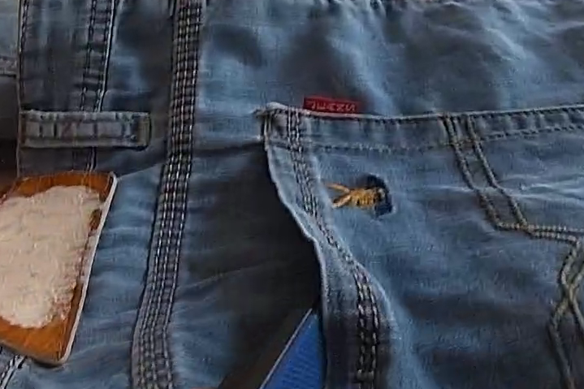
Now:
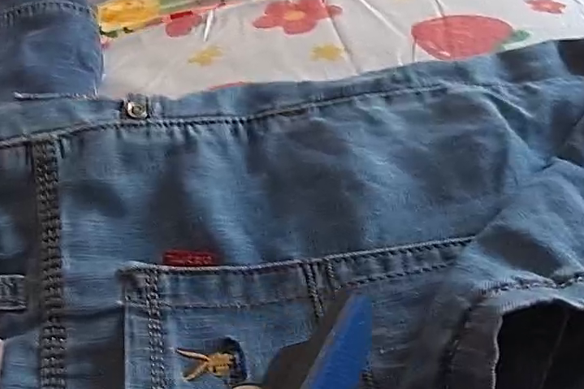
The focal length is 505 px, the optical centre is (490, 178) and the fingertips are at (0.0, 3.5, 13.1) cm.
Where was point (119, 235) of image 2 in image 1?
[256, 83]
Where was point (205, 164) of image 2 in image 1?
[347, 27]
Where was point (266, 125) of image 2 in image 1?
[403, 3]
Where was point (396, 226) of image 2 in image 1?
[526, 95]
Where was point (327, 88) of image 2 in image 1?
out of view
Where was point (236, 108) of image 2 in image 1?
out of view
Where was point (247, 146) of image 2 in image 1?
[385, 19]
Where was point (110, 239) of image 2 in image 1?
[246, 85]
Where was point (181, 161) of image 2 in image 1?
[324, 22]
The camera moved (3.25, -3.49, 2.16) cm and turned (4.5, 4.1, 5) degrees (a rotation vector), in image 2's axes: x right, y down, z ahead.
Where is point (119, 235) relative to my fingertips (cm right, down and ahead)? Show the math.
Match in image 1: (256, 83)
Lens distortion: too large to triangulate
Estimated depth ≈ 14.2 cm
Right of the camera ≈ -13.1 cm
Down from the camera ≈ 2.0 cm
From the fingertips = (right, down, depth) - fingertips = (-13.1, 2.0, 14.2) - (0.0, 3.5, 13.1) = (-13.1, -1.5, 1.1) cm
Between the fingers? no
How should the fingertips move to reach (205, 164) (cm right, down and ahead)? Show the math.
Match in image 1: (347, 27)
Lens distortion: too large to triangulate
Estimated depth ≈ 16.9 cm
Right of the camera ≈ -10.8 cm
Down from the camera ≈ -0.5 cm
From the fingertips = (right, down, depth) - fingertips = (-10.8, -0.5, 16.9) - (0.0, 3.5, 13.1) = (-10.8, -4.0, 3.8) cm
Between the fingers? no
